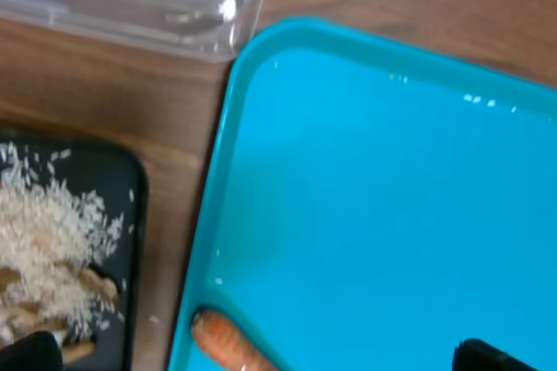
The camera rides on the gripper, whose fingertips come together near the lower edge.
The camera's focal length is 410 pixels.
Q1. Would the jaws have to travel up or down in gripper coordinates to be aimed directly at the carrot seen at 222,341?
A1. Down.

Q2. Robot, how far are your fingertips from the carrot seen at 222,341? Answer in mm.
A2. Approximately 175 millimeters.

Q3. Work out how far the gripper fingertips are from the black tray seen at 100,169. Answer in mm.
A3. Approximately 195 millimeters.

